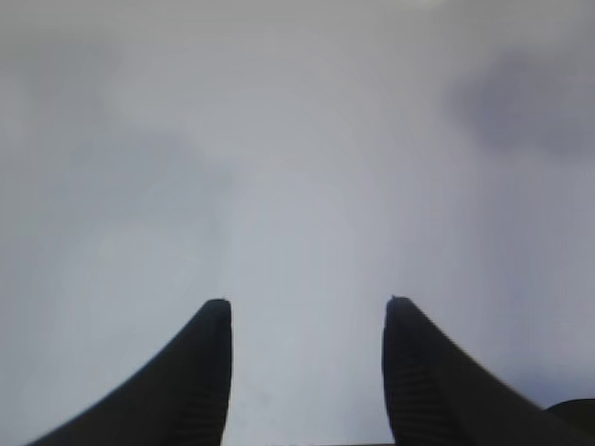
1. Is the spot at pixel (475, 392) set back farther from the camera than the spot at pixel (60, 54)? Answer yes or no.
no
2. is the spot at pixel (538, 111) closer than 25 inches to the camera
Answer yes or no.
yes
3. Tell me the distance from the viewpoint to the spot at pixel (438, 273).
It's 13.6 inches away.
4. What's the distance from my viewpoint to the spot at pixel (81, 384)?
Its depth is about 15.3 inches.
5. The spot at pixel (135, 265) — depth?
The camera is 15.1 inches from the spot at pixel (135, 265).
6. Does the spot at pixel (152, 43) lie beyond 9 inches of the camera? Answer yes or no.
yes
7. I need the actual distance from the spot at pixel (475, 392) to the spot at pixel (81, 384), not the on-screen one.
14.8 inches or so.
